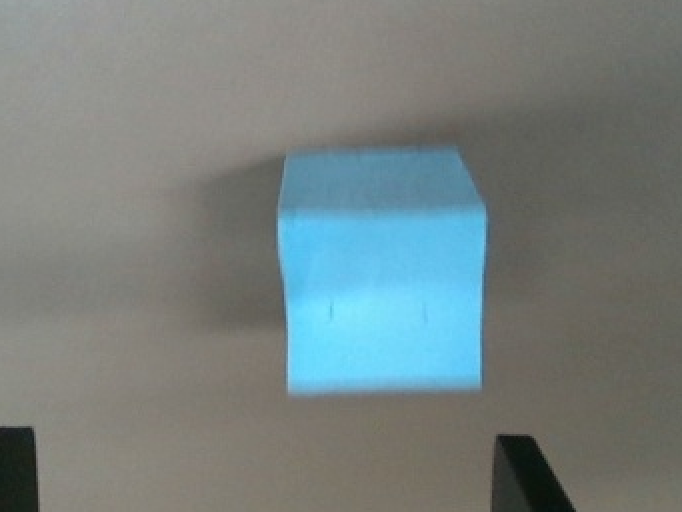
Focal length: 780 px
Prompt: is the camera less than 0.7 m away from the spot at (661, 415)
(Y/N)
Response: Y

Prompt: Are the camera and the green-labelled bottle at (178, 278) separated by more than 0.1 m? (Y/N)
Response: I can't find the green-labelled bottle in this picture.

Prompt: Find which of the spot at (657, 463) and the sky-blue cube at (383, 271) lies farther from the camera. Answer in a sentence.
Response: Of the spot at (657, 463) and the sky-blue cube at (383, 271), the one sitting further away is the spot at (657, 463).

